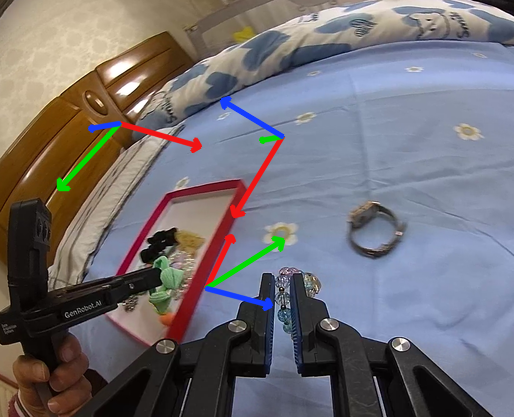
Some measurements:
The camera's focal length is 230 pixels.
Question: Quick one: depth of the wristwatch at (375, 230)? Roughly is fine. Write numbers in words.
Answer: twenty-three centimetres

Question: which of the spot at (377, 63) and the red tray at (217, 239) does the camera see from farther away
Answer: the spot at (377, 63)

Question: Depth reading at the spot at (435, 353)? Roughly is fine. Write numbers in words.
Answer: twelve centimetres

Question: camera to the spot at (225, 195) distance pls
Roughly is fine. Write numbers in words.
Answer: forty-two centimetres

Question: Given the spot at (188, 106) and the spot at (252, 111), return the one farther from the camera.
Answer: the spot at (188, 106)

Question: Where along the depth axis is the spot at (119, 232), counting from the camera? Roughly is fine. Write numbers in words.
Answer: fifty-six centimetres

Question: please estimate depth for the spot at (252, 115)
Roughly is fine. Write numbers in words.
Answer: sixty-two centimetres

